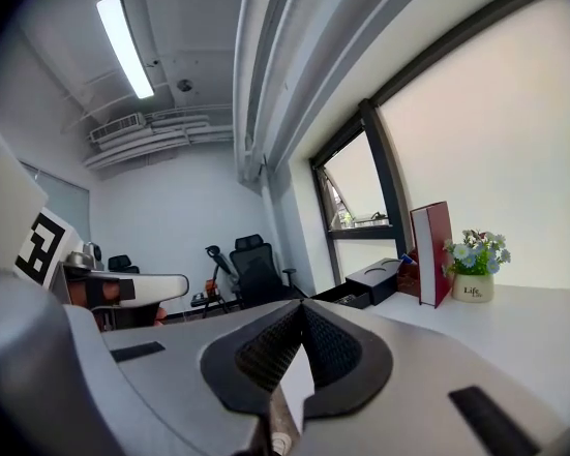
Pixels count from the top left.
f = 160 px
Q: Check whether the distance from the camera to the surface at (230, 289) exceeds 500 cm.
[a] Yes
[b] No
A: [b]
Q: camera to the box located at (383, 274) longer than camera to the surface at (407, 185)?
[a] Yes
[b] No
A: [b]
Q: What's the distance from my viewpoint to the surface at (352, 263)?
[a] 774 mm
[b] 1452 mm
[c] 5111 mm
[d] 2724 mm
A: [b]
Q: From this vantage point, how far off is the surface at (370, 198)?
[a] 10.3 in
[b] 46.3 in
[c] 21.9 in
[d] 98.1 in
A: [b]
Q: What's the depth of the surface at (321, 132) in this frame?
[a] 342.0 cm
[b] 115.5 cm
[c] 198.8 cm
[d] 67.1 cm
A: [b]
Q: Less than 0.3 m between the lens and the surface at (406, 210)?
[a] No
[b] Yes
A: [a]
